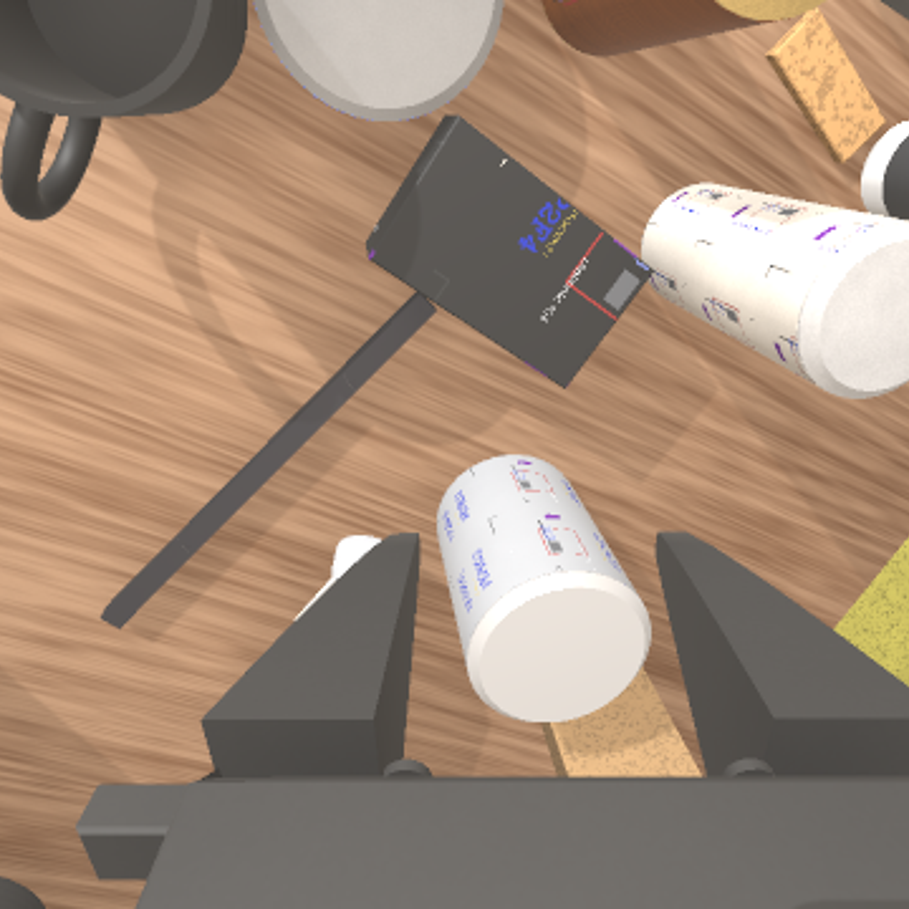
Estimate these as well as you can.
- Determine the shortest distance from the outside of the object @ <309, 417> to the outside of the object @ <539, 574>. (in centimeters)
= 7
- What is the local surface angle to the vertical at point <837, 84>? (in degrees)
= 90
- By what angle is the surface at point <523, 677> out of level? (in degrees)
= 0
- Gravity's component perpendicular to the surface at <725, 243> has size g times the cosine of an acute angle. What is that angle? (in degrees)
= 90
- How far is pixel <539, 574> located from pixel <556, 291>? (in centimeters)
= 11
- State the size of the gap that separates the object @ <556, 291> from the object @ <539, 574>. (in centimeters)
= 5
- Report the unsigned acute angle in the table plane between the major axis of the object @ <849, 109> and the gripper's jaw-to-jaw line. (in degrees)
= 46
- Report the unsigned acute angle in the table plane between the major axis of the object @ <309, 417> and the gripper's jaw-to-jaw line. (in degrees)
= 43
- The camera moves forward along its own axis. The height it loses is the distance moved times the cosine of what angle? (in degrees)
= 26
